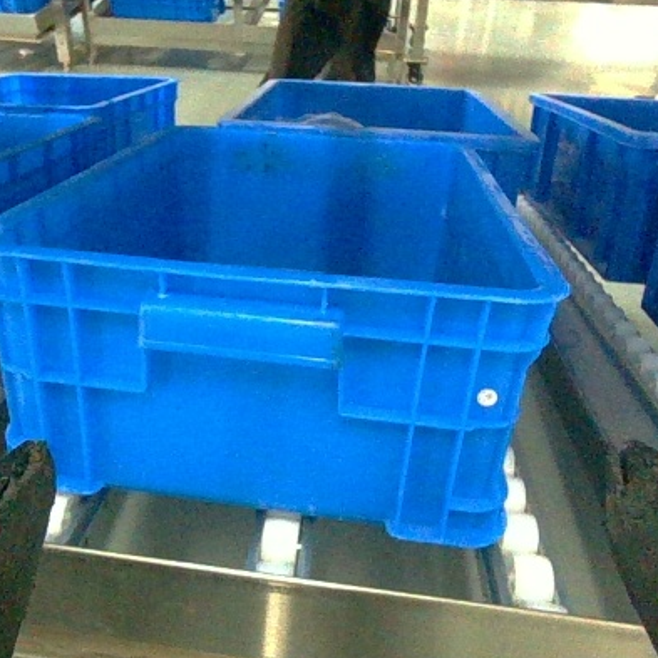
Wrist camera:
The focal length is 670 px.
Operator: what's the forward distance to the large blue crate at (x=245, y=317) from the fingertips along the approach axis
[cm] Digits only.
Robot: 21.0
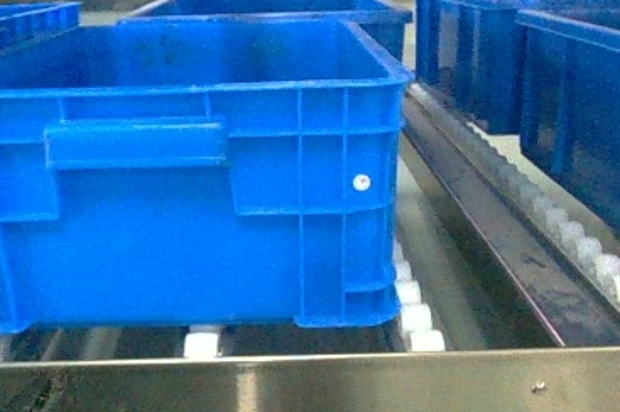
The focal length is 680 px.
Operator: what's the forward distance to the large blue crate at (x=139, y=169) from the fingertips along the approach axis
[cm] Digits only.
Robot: 28.6
